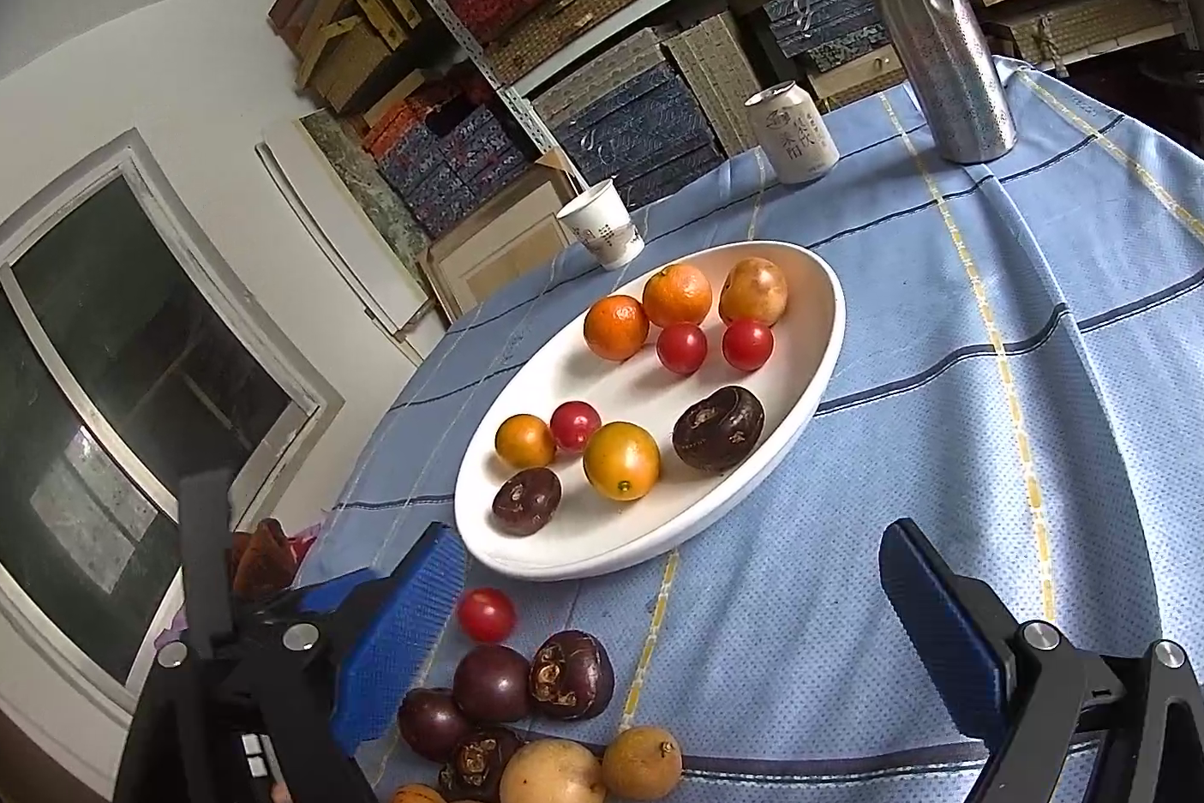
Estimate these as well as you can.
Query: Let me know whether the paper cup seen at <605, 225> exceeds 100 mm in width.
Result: No.
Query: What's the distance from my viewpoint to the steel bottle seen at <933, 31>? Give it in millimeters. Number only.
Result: 275
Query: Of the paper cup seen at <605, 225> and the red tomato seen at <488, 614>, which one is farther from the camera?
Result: paper cup
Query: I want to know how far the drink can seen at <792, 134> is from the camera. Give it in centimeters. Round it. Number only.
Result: 43
